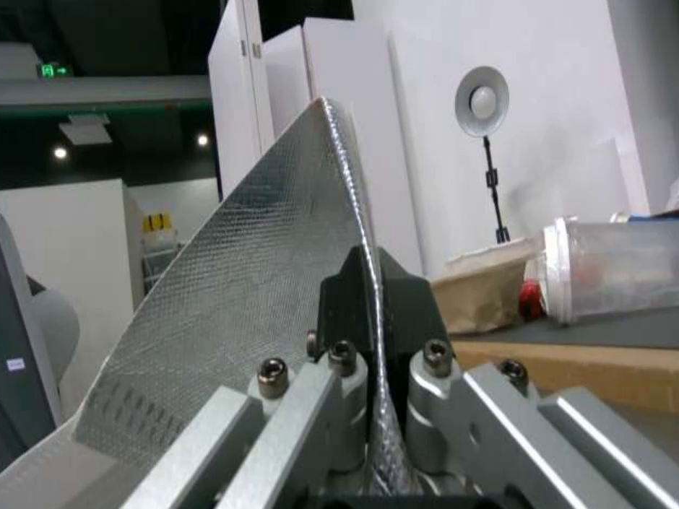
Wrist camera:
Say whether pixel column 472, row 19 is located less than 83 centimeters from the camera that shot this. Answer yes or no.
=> no
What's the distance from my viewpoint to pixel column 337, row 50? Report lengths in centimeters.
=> 156.8 centimeters
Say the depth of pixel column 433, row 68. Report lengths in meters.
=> 1.430 meters
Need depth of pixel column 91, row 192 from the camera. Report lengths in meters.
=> 3.113 meters
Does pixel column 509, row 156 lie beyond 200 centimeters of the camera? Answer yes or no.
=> no
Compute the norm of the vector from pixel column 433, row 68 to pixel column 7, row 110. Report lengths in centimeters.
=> 427.7 centimeters
